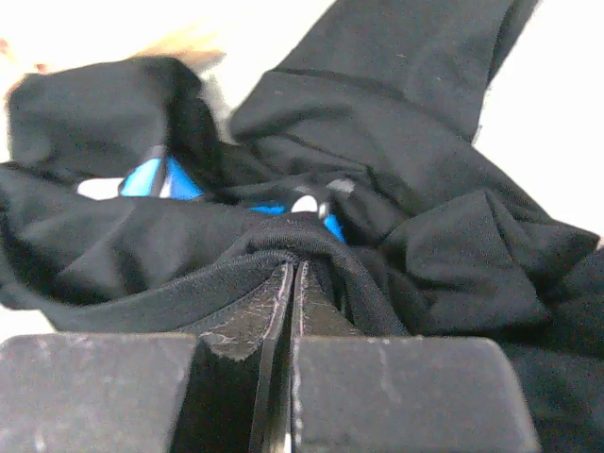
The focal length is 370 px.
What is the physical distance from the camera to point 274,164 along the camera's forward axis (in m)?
0.231

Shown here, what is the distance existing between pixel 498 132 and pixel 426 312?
0.361ft

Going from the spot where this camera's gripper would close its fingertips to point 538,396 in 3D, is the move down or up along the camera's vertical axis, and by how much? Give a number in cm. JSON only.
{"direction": "down", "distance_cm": 3.9}

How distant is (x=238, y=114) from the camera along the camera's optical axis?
0.228m

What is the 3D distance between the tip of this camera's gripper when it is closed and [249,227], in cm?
4.1

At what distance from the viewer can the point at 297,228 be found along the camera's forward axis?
15.1 cm

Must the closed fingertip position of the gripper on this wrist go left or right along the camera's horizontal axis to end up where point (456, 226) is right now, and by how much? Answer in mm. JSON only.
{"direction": "right", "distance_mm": 70}

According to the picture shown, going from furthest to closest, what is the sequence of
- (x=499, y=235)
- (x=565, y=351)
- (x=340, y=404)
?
(x=499, y=235), (x=565, y=351), (x=340, y=404)

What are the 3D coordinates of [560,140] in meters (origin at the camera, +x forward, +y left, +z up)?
(0.185, -0.126, 0.043)

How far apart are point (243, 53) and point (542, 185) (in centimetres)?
20.5

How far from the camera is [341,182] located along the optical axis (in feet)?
0.652

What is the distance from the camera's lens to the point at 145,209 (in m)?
0.197

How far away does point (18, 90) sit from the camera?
234mm

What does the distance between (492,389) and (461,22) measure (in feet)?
0.646

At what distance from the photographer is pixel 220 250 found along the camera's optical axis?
0.182m

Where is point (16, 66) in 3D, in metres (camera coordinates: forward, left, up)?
(0.284, 0.227, 0.122)

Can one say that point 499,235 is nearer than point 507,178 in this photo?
Yes

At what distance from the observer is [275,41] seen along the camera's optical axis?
245mm

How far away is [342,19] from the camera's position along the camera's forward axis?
21.7 centimetres

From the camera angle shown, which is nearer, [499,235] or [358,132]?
[499,235]

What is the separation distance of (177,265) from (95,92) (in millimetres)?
124

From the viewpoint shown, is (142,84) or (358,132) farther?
(142,84)

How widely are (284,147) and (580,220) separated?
163mm

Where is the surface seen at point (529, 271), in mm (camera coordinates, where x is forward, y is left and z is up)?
(163, -98, -21)

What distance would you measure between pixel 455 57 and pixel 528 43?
40 millimetres

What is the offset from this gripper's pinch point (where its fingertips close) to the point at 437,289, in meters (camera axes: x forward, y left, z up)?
(0.010, -0.061, -0.009)

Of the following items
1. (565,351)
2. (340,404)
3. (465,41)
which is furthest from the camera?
(465,41)
